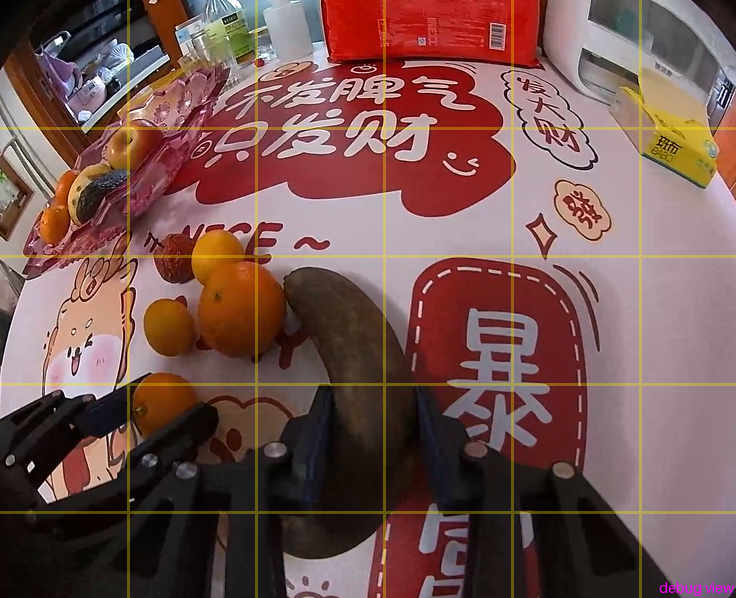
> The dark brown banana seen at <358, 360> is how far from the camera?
106 mm
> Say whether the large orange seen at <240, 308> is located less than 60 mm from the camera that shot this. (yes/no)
no
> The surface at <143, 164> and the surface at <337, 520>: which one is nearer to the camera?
the surface at <337, 520>
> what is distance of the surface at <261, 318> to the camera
122 mm
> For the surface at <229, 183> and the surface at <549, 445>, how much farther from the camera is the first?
102 mm
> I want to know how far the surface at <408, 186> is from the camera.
182 mm
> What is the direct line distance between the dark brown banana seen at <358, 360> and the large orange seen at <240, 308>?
55 mm
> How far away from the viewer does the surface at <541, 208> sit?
165 mm
